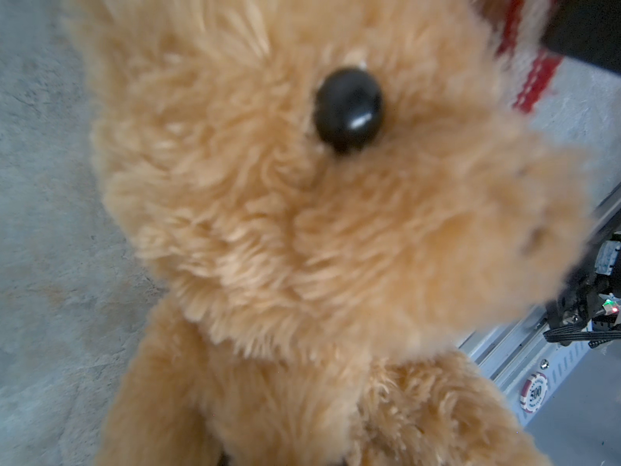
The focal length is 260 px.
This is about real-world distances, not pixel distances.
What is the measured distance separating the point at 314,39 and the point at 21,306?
0.15 metres

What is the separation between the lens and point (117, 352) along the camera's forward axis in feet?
0.38

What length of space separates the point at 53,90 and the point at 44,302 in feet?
0.28

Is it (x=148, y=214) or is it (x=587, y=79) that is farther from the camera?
(x=587, y=79)

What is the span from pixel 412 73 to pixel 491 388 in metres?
0.09

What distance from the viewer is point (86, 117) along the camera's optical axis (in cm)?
10.5

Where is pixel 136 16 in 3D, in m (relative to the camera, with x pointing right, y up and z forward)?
(-0.033, 0.038, 0.048)

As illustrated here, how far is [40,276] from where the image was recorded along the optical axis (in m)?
0.10

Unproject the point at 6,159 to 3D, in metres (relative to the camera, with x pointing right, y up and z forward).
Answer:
(-0.123, 0.028, 0.093)

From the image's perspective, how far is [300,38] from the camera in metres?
0.05

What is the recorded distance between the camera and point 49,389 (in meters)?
0.10

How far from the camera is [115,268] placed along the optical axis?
0.371ft

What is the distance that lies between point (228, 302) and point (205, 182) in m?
0.03

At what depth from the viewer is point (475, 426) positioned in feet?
0.25

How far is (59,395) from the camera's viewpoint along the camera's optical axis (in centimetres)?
10.5

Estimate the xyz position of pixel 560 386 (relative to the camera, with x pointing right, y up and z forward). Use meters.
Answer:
(0.284, -0.164, 0.325)

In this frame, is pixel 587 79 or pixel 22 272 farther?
pixel 587 79

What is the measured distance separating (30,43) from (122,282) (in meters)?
0.10

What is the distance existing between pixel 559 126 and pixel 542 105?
3.4 centimetres

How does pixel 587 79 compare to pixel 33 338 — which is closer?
pixel 33 338

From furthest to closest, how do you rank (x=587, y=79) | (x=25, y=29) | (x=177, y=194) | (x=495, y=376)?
(x=587, y=79)
(x=495, y=376)
(x=25, y=29)
(x=177, y=194)

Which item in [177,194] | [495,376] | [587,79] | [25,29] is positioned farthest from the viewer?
[587,79]

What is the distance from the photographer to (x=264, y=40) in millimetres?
49
